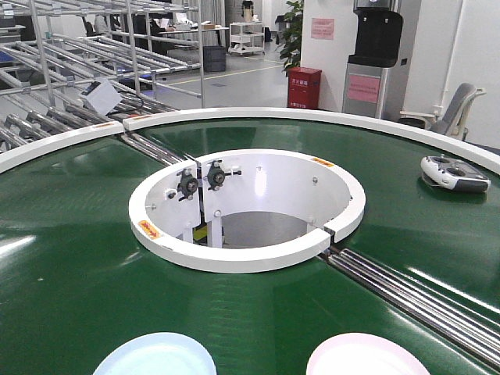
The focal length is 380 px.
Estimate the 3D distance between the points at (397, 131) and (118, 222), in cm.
115.5
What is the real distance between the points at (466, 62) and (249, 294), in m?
3.155
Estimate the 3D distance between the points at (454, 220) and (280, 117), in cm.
97.0
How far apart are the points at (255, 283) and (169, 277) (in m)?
0.177
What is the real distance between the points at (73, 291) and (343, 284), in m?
0.539
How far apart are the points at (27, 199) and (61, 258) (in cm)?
33.6
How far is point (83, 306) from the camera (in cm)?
72.5
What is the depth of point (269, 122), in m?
1.786
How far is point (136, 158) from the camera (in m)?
1.361
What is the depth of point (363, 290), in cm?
76.8
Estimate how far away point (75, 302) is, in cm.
73.6
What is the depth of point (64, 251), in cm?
88.1
